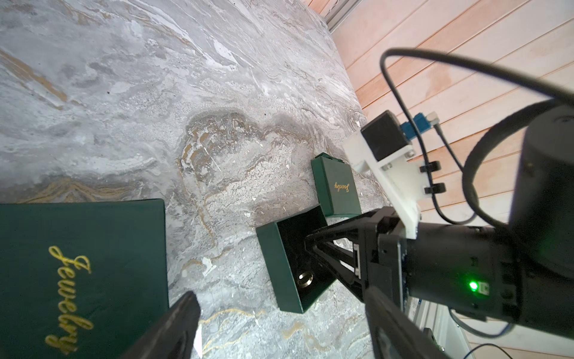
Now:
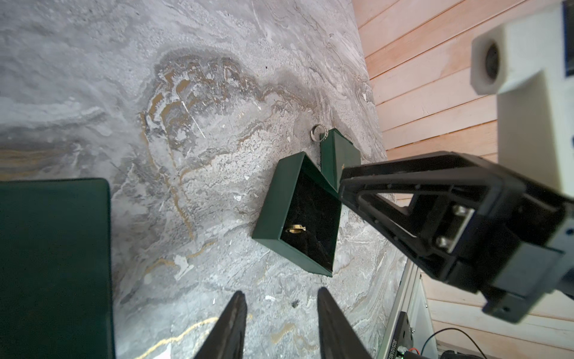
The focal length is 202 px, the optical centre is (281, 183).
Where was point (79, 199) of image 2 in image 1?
[149, 211]
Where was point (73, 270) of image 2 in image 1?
[147, 252]
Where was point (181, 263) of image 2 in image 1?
[207, 263]
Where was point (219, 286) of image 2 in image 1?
[236, 283]
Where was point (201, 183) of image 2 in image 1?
[220, 204]
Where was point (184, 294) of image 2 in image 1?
[210, 287]
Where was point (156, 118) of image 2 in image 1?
[187, 161]
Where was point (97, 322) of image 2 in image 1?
[159, 286]
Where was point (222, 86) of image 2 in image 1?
[232, 133]
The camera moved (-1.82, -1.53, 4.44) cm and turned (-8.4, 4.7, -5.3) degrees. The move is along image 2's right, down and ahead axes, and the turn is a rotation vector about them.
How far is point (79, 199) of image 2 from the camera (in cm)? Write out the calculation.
Same point in image 1: (149, 211)
Lens distortion: small
Without the rotation = (149, 211) rotated by (8.4, -4.7, 5.3) degrees = (124, 168)
Parallax in x = 124 - 79 = 45 px
Pixels from centre = 124 - 281 = -157 px
Depth = (focal length * move right - pixels from centre * move ahead) / parallax = (202 * (-1.82) - (-157) * 4.44) / 45 = (-367.64 - (-697.08)) / 45 = 329.44 / 45 = 7.3 cm
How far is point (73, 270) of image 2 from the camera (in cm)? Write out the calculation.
Same point in image 1: (147, 252)
Lens distortion: small
Without the rotation = (147, 252) rotated by (8.4, -4.7, 5.3) degrees = (122, 210)
Parallax in y = 210 - 270 = -60 px
Pixels from centre = 210 - 183 = 27 px
Depth = (focal length * move down - pixels from centre * move ahead) / parallax = (202 * (-1.53) - 27 * 4.44) / (-60) = (-309.06 - 119.88) / (-60) = -428.94 / (-60) = 7.1 cm
